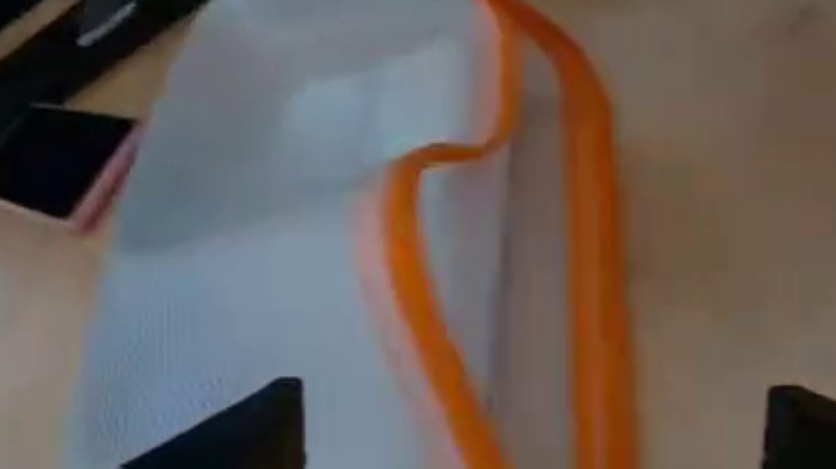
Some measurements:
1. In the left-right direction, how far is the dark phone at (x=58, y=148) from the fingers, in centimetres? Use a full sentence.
To line the gripper up with the dark phone at (x=58, y=148), it needs to move 26.1 cm to the left.
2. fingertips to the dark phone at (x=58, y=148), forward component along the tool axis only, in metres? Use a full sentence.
Moving straight along its axis, the tool tip reaches the level of the dark phone at (x=58, y=148) after 0.353 m.
